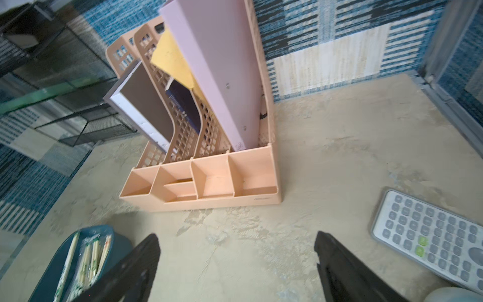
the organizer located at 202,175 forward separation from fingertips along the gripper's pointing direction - 25 cm
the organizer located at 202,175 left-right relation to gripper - left
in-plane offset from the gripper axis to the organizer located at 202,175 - left by 8 cm / down by 13 cm
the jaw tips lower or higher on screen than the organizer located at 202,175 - lower
